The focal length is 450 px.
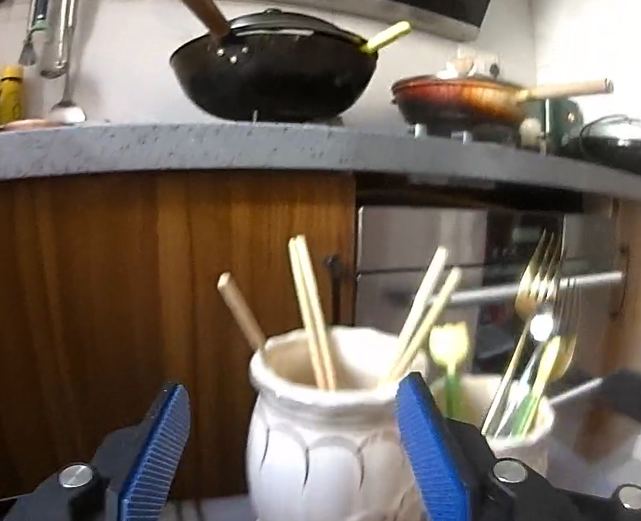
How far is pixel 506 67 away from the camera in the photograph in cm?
127.3

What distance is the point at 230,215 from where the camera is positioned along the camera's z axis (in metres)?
0.440

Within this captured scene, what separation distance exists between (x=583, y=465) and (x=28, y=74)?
1.115 m

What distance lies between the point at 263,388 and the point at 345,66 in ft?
1.940

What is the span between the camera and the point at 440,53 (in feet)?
3.832

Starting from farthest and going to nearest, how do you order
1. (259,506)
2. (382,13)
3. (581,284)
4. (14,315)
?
1. (382,13)
2. (581,284)
3. (14,315)
4. (259,506)

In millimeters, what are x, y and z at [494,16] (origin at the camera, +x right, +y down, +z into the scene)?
(581, -804, 1231)

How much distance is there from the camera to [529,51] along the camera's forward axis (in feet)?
4.296

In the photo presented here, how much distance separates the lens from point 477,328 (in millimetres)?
607

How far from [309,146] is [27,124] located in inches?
21.67

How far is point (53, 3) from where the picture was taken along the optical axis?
71.4 centimetres

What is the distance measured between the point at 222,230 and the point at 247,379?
0.167 metres

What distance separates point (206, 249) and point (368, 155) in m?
0.194

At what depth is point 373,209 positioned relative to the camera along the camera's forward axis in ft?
1.659

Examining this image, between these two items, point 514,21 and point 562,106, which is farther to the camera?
point 514,21

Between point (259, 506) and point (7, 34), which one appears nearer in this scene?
point (259, 506)

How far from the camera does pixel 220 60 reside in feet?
1.921

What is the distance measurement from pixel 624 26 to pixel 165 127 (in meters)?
1.335

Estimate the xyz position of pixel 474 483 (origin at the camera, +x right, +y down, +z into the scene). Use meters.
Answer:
(0.029, 0.040, 0.071)

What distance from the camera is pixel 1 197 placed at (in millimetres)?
343

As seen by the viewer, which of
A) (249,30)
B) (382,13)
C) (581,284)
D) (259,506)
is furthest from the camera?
(382,13)

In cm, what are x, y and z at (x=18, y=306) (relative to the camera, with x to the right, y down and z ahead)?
(-29.7, 4.3, 36.5)

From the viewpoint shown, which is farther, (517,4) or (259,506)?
(517,4)
